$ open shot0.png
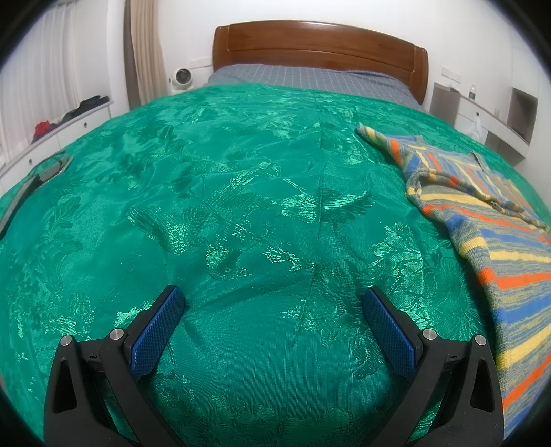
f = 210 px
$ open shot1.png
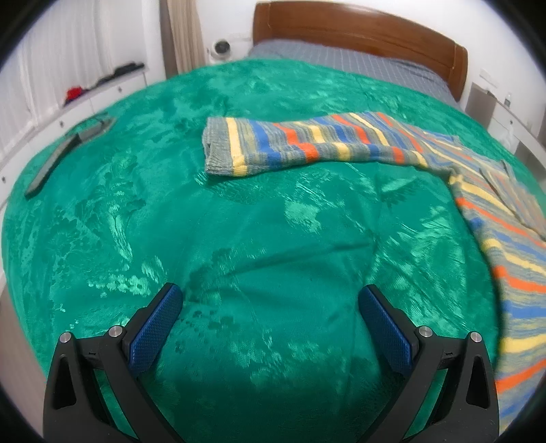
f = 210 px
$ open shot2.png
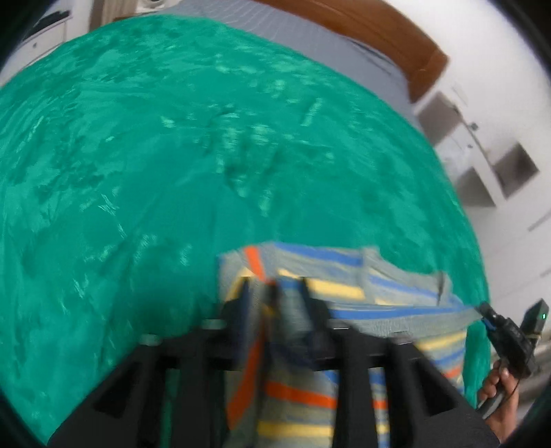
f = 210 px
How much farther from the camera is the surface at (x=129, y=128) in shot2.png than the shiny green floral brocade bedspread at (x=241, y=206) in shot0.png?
2.4 cm
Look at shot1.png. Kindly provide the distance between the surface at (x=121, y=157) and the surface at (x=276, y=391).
23.4 cm
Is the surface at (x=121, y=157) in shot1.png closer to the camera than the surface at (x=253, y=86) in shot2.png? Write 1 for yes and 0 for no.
1
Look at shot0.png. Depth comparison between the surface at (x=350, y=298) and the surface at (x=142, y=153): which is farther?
the surface at (x=142, y=153)
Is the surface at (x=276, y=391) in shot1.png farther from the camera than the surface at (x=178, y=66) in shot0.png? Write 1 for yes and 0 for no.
0
